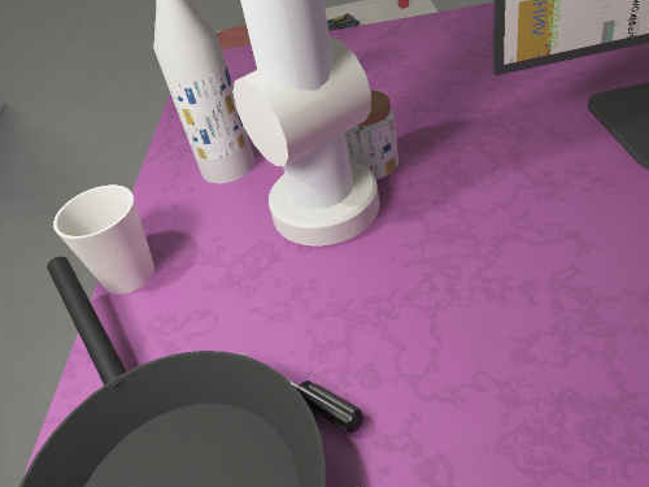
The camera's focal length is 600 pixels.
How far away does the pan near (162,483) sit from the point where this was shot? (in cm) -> 49
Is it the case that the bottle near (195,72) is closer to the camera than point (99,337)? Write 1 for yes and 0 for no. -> 0
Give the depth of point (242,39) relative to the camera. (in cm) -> 182
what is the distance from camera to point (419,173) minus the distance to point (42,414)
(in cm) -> -77
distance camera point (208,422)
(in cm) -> 52
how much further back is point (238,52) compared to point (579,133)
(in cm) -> 35
